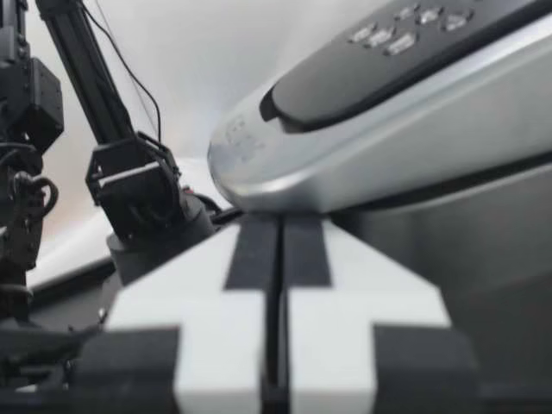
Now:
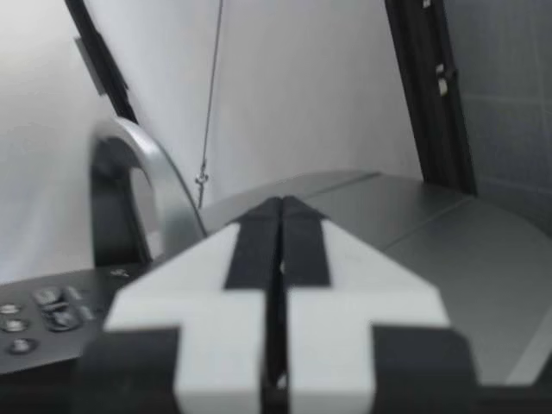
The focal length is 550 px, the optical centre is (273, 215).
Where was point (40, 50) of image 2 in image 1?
out of view
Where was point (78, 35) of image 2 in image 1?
out of view
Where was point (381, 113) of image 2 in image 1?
out of view
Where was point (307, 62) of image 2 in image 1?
out of view
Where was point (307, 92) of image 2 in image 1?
out of view
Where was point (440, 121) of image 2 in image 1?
out of view
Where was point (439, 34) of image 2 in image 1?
out of view
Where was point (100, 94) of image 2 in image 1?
out of view
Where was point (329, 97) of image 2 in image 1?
out of view
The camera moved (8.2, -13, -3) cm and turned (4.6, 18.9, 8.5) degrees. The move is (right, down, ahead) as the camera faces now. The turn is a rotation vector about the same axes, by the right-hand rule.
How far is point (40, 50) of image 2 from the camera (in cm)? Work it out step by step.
In image 1: out of view, so can't triangulate
Depth: about 70.0 cm
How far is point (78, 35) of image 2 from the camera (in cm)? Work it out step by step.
In image 1: out of view, so can't triangulate
Depth: about 68.3 cm
